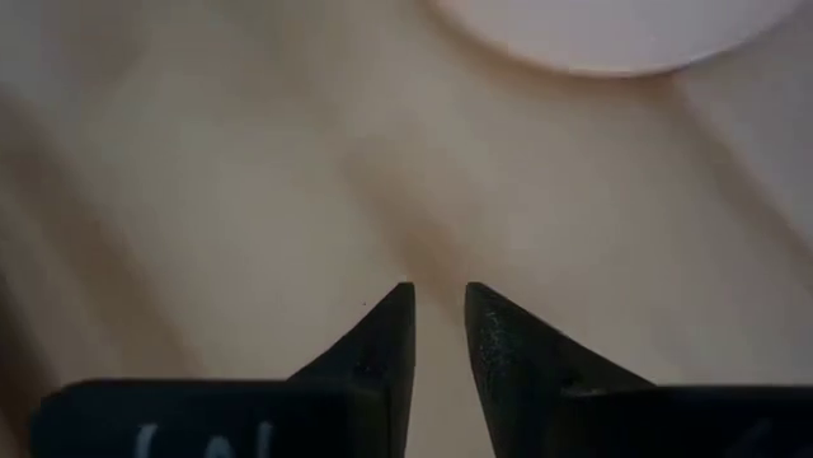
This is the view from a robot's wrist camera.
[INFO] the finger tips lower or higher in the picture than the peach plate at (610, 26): Lower.
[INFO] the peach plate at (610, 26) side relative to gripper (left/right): Right.
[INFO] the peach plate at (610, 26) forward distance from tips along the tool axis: 0.105 metres.
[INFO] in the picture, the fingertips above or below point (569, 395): Above.
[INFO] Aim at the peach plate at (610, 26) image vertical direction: Up.
